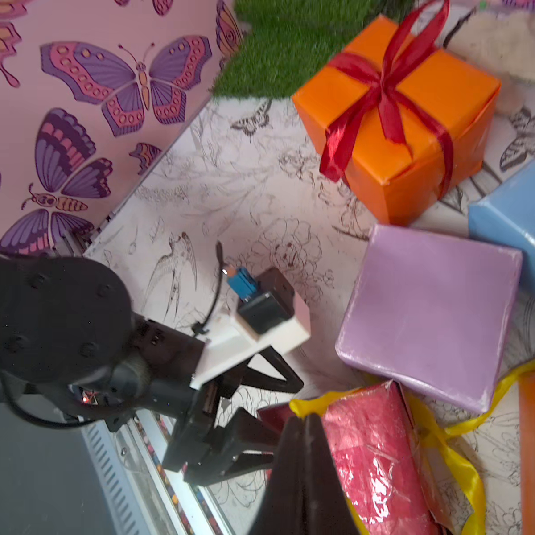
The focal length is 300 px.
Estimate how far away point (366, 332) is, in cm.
27.7
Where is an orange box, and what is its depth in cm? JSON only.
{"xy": [393, 181], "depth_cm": 28.8}
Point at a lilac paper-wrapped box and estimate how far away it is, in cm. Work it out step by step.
Location: (423, 331)
Edge pixels: (410, 387), (445, 235)
Span in pixels = √((445 − 410)² + (387 − 235)²) = 156 px
Actual span ≈ 13.2 cm
Distance from the camera = focal length × actual span ÷ span in pixels = 300 × 13.2 ÷ 156 = 25.4 cm
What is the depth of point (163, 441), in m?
0.405
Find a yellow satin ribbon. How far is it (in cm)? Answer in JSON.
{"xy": [435, 437], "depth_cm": 28.6}
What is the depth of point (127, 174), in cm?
66.1
